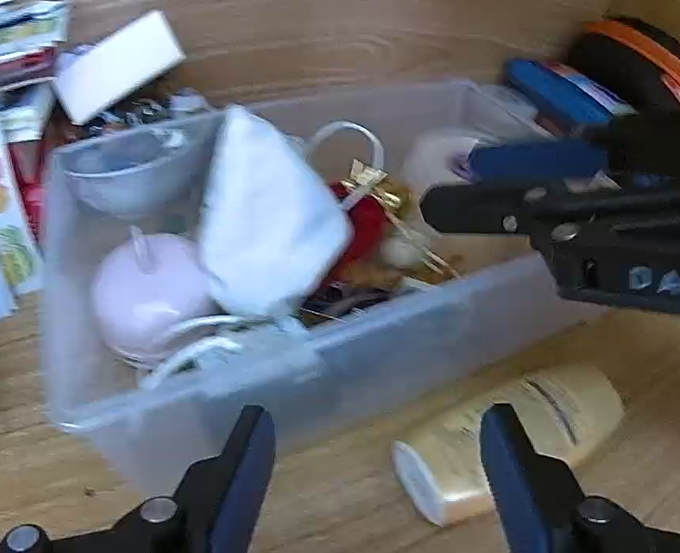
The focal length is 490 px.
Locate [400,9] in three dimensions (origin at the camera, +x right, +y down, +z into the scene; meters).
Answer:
(0.044, -0.216, 0.348)

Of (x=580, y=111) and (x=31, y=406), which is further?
(x=580, y=111)

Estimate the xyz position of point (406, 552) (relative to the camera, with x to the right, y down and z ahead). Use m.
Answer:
(0.023, 0.104, 0.160)

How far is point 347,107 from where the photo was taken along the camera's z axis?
10.61 inches

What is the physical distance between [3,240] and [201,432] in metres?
0.163

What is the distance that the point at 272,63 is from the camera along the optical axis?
13.33 inches

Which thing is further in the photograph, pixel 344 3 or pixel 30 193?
pixel 344 3

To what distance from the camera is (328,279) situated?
0.228 meters

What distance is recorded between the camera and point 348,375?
16.3 cm

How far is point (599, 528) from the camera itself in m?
0.062

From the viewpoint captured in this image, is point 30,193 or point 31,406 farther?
point 30,193

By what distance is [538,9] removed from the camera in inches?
15.29

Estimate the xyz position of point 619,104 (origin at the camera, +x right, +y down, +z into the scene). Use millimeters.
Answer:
(232, -148, 343)

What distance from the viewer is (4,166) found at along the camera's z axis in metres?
0.192

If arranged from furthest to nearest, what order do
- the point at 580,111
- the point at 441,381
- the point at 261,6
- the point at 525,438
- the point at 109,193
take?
the point at 580,111
the point at 261,6
the point at 109,193
the point at 441,381
the point at 525,438

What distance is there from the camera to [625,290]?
3.92 inches

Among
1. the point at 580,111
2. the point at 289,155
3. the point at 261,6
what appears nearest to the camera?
the point at 289,155

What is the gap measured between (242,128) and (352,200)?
10.4cm

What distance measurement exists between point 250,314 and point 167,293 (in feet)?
0.121

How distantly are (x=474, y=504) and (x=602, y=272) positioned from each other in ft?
0.339

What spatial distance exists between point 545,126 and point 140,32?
35.0 centimetres

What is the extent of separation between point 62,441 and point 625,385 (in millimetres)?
278

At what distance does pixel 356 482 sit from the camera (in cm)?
18.2
